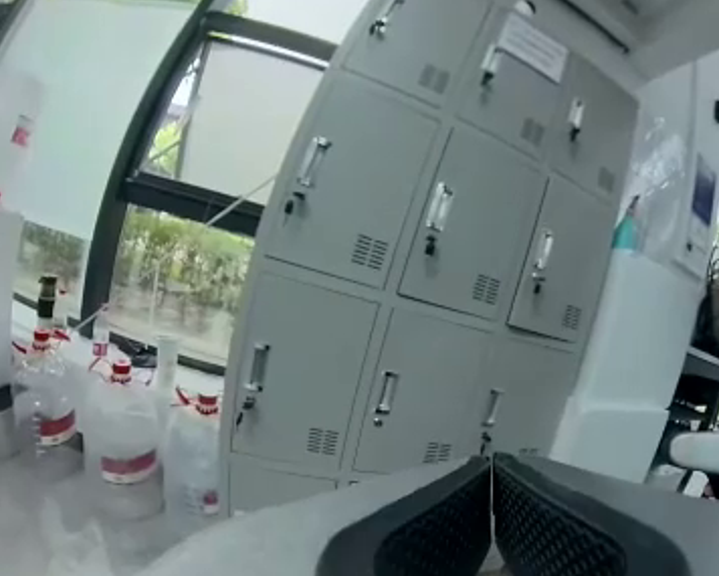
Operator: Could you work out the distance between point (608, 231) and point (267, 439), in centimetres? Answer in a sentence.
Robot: The distance is about 108.2 cm.
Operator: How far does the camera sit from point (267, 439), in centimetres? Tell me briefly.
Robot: 69.3 cm or so.
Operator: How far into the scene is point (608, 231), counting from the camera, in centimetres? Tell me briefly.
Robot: 70.0 cm, roughly.
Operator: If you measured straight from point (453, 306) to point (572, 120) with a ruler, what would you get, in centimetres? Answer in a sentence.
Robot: It's about 65.7 cm.
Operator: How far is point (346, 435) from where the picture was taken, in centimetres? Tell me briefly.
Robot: Close to 69.9 cm.
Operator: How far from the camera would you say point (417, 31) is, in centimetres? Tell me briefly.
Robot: Maybe 66.0 cm.
